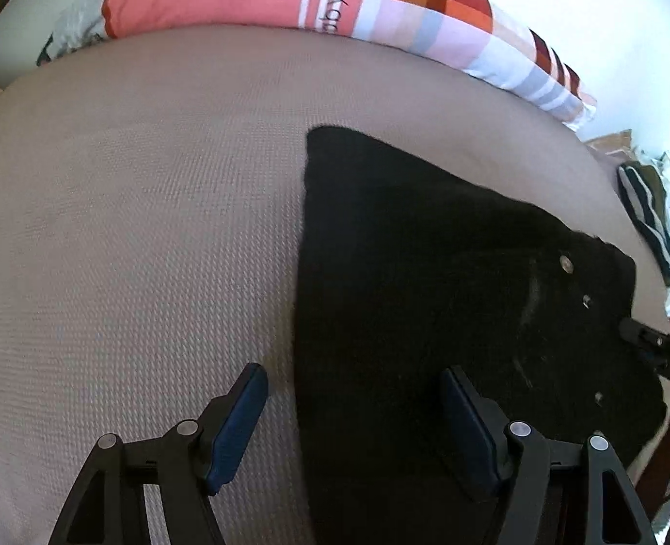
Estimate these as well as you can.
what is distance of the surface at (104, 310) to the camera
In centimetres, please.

10.8 cm

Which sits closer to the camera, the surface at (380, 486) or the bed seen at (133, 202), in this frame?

The surface at (380, 486)

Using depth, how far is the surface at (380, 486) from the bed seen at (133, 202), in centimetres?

18.2 cm

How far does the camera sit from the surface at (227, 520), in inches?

3.1 in

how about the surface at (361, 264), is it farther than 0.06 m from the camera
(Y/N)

Y

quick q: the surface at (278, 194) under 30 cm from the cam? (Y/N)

Y

